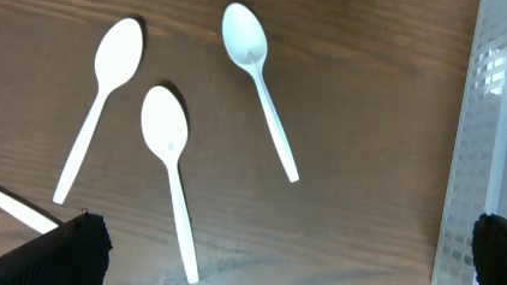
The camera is 357 mm above the table.
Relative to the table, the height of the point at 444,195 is 0 mm.
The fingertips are 258 mm off the table.
